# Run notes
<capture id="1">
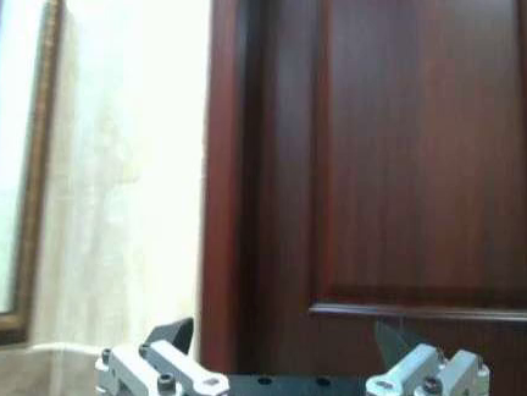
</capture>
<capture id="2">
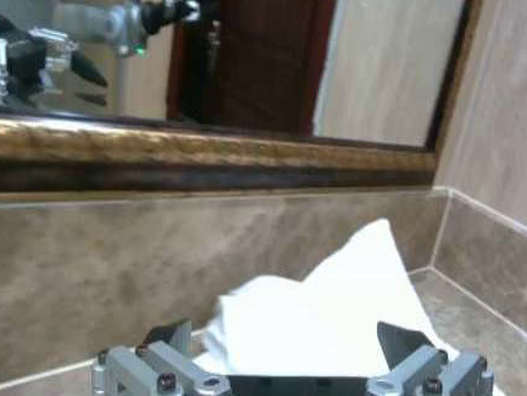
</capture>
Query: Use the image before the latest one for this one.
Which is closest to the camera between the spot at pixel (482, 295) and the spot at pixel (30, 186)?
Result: Closer: the spot at pixel (482, 295)
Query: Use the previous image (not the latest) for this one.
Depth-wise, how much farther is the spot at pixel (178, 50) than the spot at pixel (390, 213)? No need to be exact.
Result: It's 12 cm farther away.
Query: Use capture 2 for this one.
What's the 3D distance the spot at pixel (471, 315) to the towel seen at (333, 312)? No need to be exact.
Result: 35 cm
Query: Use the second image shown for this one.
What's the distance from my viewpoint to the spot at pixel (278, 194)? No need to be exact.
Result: Somewhere near 43 cm.
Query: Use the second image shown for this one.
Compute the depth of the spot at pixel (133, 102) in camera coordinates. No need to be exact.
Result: Its depth is about 159 cm.
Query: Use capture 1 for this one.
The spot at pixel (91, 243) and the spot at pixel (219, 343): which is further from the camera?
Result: Farther: the spot at pixel (91, 243)
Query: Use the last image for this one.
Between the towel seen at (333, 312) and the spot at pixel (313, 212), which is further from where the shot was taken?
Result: It's the spot at pixel (313, 212).
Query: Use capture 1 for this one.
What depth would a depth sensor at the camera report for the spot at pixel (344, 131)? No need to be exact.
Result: Roughly 81 cm from the viewpoint.
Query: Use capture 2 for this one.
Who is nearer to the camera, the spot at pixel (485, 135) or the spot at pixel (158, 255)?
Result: The spot at pixel (158, 255) sits closer.
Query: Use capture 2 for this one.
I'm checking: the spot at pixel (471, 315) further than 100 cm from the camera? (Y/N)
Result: N
